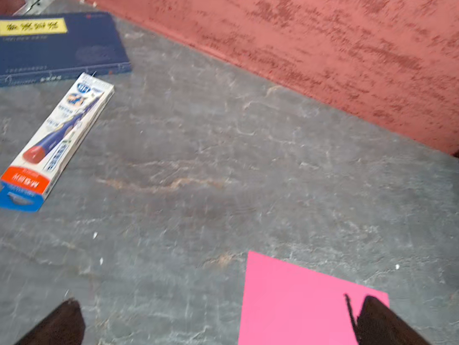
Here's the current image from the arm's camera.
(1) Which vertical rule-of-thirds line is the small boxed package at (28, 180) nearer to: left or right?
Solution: Left.
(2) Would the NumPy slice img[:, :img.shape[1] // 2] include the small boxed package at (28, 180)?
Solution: Yes.
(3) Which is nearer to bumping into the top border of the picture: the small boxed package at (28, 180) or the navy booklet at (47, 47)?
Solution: The navy booklet.
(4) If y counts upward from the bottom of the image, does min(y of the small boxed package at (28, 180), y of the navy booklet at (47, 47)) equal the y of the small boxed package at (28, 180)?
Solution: Yes.
